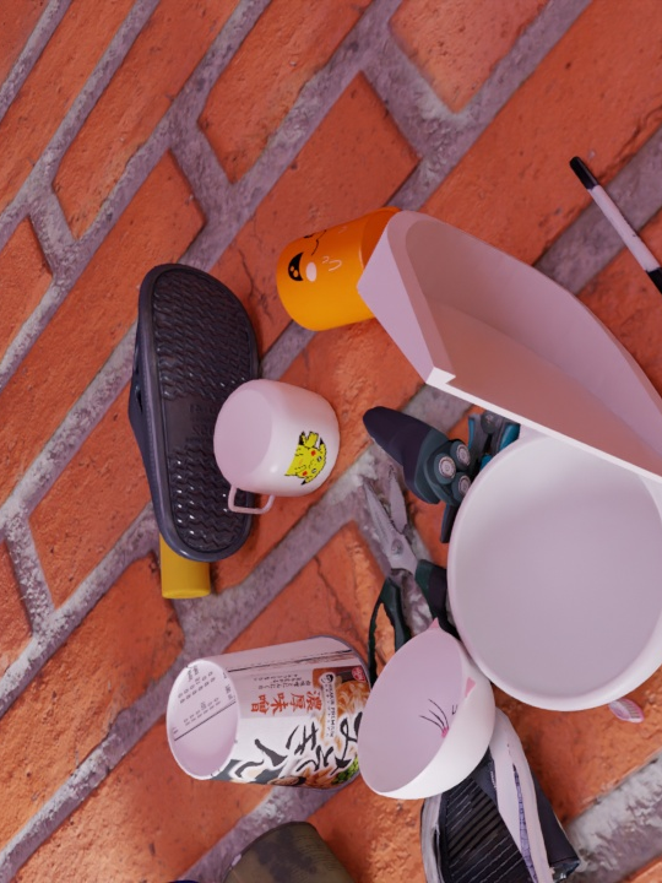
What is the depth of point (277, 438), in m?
0.906
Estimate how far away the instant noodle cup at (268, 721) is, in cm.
86.0
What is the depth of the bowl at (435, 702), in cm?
76.6
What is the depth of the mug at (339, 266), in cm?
90.6
